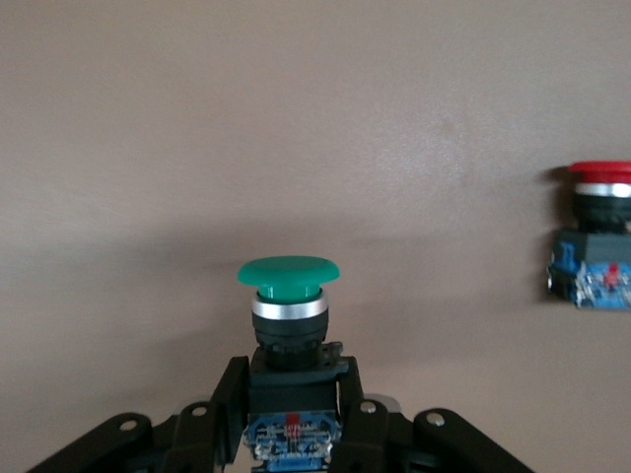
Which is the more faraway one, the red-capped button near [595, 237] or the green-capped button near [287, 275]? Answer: red-capped button
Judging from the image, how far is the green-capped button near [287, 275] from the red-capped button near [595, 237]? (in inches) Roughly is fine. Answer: 6
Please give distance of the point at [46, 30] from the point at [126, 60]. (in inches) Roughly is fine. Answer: 2
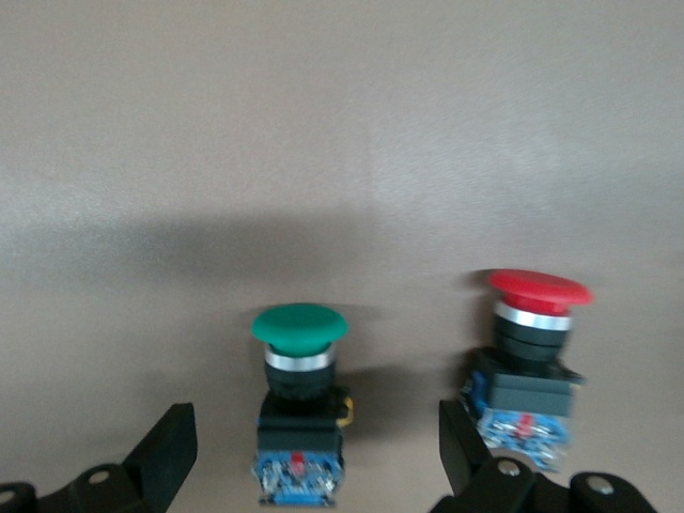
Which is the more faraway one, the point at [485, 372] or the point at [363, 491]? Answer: point at [363, 491]
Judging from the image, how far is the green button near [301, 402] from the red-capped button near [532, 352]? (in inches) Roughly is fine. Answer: 4
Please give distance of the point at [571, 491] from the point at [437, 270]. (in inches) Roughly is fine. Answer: 4
